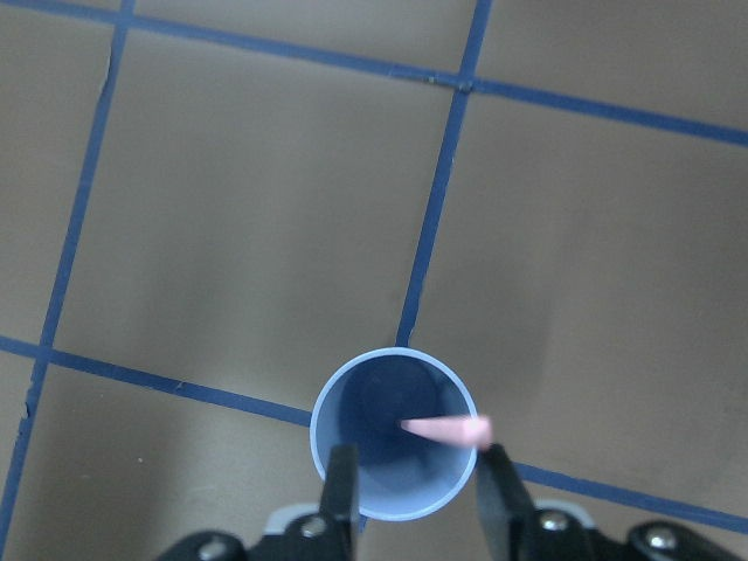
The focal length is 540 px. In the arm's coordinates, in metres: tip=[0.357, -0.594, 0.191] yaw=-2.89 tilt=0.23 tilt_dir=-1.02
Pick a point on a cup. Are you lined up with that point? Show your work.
Cup: at (375, 461)
Spot straight below the gripper: (418, 402)
Error right in the image ≈ -0.025 m
Error up in the image ≈ -0.029 m
Image right, in the arm's axes = (cos(yaw), sin(yaw)) = (cos(-2.89), sin(-2.89)) = (-0.969, -0.249)
Image up, in the arm's axes = (-sin(yaw), cos(yaw)) = (0.249, -0.969)
Move = error right × image right + error up × image up = -0.025 × (-0.969, -0.249) + (-0.029) × (0.249, -0.969) = (0.017, 0.034) m
Target = tip + move = (0.357, -0.594) + (0.017, 0.034) = (0.374, -0.560) m
Length of the move = √(0.017² + 0.034²) = 0.038 m
Lined up (within 0.02 m)? 0.038 ≥ 0.02, so no
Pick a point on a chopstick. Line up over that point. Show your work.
Chopstick: at (451, 431)
Spot straight below the gripper: (418, 402)
Error right in the image ≈ 0.018 m
Error up in the image ≈ -0.010 m
Image right, in the arm's axes = (cos(yaw), sin(yaw)) = (cos(-2.89), sin(-2.89)) = (-0.969, -0.249)
Image up, in the arm's axes = (-sin(yaw), cos(yaw)) = (0.249, -0.969)
Move = error right × image right + error up × image up = 0.018 × (-0.969, -0.249) + (-0.010) × (0.249, -0.969) = (-0.020, 0.005) m
Target = tip + move = (0.357, -0.594) + (-0.020, 0.005) = (0.337, -0.589) m
Length of the move = √((-0.020)² + 0.005²) = 0.021 m
Already lined up (within 0.02 m)? 0.021 ≥ 0.02, so no
